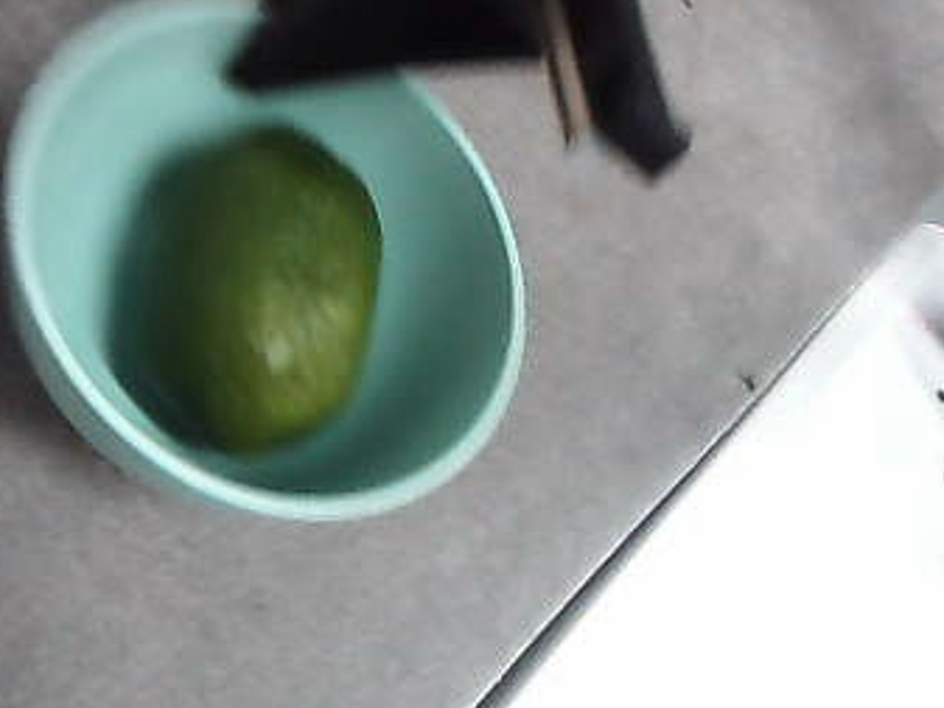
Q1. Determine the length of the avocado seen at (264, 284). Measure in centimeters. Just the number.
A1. 7.6

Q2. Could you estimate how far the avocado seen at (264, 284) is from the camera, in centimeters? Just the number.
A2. 29.5

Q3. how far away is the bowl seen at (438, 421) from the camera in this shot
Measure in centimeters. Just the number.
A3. 31.9

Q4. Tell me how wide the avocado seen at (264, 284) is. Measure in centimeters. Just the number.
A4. 5.2

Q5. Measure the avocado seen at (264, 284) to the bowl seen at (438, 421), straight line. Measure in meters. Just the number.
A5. 0.056

